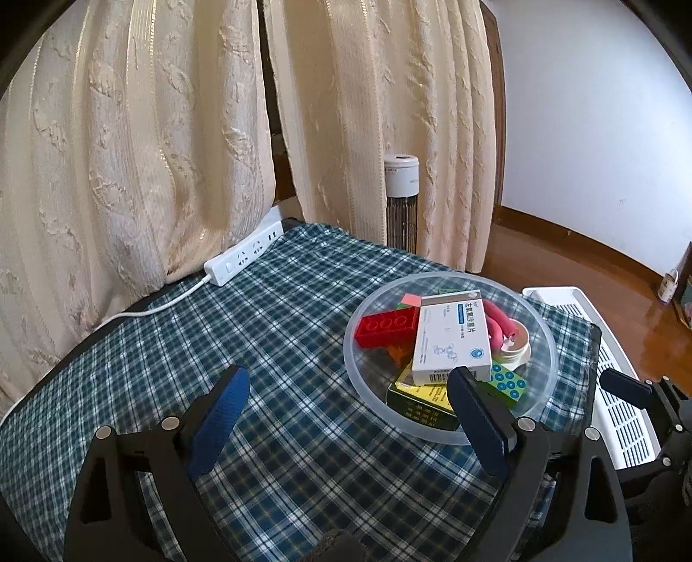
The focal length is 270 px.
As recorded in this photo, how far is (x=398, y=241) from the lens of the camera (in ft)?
2.41

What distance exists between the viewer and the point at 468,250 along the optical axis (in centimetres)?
143.2

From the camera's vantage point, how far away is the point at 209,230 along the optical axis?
1.442ft

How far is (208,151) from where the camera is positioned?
0.39 metres

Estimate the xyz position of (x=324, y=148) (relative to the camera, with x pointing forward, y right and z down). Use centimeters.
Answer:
(54.5, -5.1, -33.0)

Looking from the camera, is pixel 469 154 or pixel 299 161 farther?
pixel 469 154

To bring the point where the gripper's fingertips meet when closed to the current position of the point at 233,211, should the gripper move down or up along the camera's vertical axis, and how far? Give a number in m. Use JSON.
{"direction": "up", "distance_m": 0.166}

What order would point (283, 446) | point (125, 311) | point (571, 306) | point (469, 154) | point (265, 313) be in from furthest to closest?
point (469, 154), point (571, 306), point (125, 311), point (265, 313), point (283, 446)

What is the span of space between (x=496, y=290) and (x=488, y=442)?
10.89 inches

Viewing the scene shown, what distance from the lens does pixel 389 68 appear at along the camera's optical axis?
0.61 meters

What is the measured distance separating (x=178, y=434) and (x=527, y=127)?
2681mm

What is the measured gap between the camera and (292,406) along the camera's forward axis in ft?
0.79

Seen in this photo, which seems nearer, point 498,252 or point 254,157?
point 254,157

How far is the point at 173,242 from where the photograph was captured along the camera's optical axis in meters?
0.43

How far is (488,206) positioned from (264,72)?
4.199 ft

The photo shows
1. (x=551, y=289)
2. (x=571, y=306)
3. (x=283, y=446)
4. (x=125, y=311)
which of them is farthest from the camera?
(x=551, y=289)

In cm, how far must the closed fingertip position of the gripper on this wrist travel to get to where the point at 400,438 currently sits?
12.5

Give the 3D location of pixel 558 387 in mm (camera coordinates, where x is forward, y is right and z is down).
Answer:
(201, 222, 99)

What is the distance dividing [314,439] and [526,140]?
262.5 centimetres

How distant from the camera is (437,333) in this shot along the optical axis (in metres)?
0.21

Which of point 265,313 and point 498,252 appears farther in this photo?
point 498,252

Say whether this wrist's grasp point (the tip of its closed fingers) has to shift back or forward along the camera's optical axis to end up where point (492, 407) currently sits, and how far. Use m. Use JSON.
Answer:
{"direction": "back", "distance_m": 0.052}

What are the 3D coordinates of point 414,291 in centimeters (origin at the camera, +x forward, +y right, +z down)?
(34.2, 8.9, -0.2)

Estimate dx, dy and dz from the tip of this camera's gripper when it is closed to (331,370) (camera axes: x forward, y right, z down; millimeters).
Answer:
(140, -16, 46)

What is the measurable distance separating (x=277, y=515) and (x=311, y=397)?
12.3 cm

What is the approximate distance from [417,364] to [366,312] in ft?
0.36

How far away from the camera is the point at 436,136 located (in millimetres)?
725
